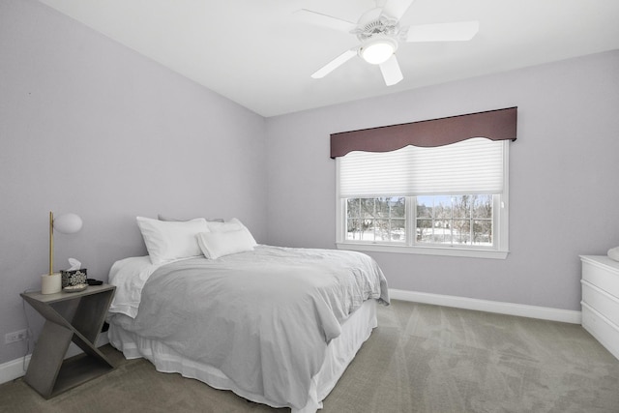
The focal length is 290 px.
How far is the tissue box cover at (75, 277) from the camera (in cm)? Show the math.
Opposite edges: (61, 278), (87, 278)
Physical size ≈ 18.0 cm
Apparent size = 87 − 61 = 26 px
Distance = focal length × physical size ÷ apparent size = 290 × 18.0 ÷ 26 = 200.8 cm
